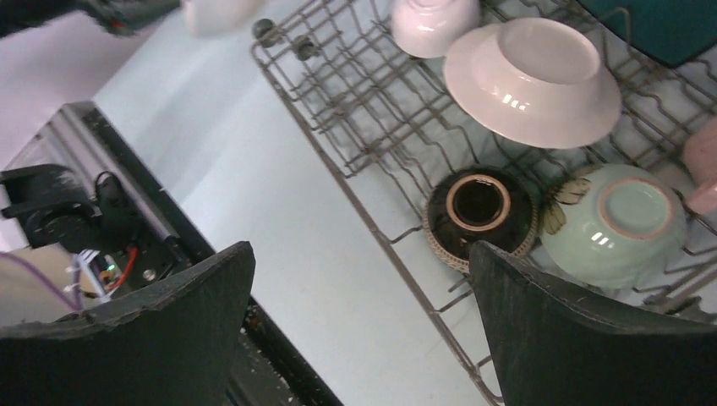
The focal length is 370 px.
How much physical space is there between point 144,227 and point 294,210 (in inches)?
8.72

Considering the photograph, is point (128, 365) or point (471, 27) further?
point (471, 27)

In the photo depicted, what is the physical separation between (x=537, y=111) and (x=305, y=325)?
32.6 centimetres

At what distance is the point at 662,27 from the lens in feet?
1.132

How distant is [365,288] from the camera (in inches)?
15.89

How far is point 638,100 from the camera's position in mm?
374

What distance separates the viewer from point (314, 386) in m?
0.395

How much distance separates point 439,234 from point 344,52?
290mm

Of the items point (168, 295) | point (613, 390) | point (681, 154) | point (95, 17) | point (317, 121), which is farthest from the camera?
point (317, 121)

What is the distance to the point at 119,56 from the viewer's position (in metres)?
0.640

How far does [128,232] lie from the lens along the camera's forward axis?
1.584ft

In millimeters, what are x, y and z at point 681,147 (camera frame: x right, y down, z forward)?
(312, -55, 351)

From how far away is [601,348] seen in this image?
65 millimetres

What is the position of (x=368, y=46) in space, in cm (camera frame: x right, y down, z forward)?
(0.9, -21.0, 48.3)

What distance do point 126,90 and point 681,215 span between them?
75.1 cm

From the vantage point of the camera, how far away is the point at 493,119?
0.339 meters

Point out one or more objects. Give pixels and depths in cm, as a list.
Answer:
- pale green bowl (622, 224): 28.8 cm

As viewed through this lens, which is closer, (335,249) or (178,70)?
(335,249)
